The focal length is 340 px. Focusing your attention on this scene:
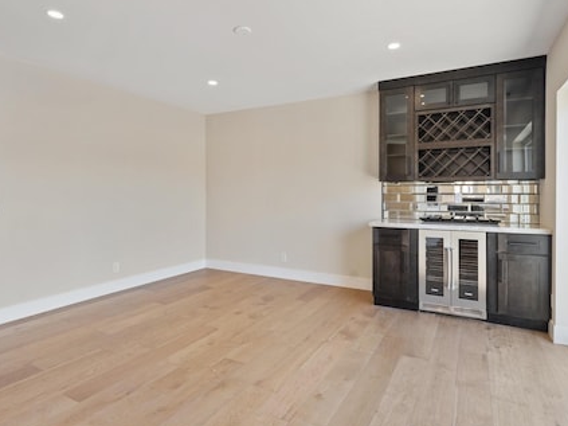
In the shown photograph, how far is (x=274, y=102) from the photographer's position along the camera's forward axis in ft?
16.2

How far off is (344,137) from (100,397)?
3774 millimetres

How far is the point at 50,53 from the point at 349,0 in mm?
2817

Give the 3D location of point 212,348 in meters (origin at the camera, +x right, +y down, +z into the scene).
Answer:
(-0.58, 1.10, 2.88)

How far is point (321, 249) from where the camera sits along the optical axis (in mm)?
4816

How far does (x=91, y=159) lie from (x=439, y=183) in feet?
13.7

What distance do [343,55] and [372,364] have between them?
2711 mm

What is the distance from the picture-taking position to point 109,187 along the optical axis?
14.1 ft

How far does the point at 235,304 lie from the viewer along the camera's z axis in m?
3.96

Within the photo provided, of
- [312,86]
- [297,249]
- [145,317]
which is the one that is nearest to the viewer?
[145,317]

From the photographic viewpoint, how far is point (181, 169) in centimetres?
534

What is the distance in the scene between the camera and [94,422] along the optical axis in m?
1.97

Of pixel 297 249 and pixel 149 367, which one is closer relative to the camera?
pixel 149 367

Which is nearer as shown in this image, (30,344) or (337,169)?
(30,344)

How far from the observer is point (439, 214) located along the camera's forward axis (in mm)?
4069

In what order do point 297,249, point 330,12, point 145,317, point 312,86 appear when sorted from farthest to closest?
point 297,249 > point 312,86 > point 145,317 > point 330,12

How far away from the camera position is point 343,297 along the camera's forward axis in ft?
13.9

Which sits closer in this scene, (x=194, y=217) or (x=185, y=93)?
(x=185, y=93)

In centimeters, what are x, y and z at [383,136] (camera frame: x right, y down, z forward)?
(121, -94, 410)

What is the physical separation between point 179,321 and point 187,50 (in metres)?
2.59

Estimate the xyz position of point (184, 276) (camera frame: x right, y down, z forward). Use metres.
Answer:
(-1.50, 0.94, 5.23)

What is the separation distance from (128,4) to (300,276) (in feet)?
12.5

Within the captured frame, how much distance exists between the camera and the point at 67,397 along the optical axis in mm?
2203
